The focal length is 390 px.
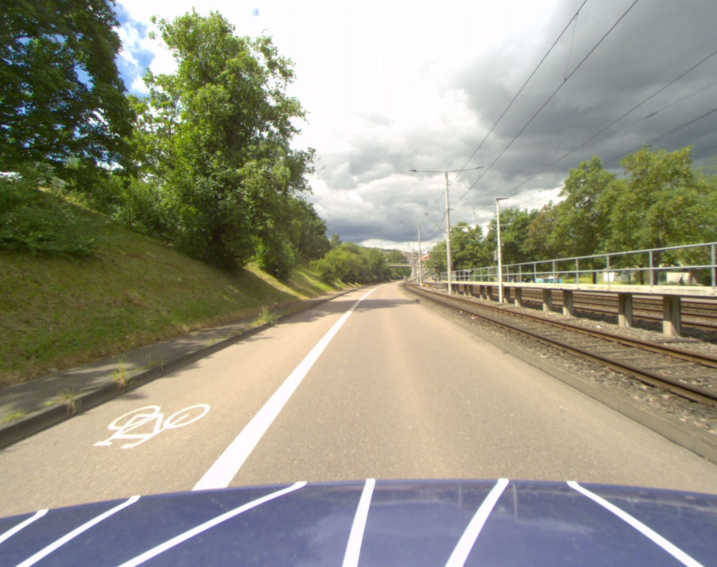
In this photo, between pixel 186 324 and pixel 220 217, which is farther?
pixel 220 217

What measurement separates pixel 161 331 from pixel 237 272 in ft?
41.5

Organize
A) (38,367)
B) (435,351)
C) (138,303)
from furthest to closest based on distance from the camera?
(138,303) > (435,351) > (38,367)

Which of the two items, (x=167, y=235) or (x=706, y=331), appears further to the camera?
(x=167, y=235)

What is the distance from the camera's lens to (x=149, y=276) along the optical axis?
14.0m

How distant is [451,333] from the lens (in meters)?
11.4

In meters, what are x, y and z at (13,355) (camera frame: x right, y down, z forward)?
(-5.65, 1.18, 6.65)

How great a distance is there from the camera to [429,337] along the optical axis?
36.2 ft

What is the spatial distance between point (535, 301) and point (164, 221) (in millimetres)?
22875

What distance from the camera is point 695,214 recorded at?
22.4m

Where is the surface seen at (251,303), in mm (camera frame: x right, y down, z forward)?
(-5041, 944, 18887)

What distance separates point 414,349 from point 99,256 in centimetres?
1043

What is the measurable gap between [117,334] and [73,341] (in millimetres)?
1181

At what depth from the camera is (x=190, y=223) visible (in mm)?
23380

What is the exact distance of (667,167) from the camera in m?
23.4

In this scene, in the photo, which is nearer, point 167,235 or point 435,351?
point 435,351

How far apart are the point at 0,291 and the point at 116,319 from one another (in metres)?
2.20

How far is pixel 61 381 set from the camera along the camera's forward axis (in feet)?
21.7

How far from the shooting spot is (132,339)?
9310 millimetres

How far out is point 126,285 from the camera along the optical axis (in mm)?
12251

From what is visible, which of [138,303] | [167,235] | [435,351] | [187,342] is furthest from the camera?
[167,235]

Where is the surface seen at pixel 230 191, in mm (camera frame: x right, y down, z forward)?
(-7210, -5160, 22496)

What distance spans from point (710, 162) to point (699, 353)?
38361 mm
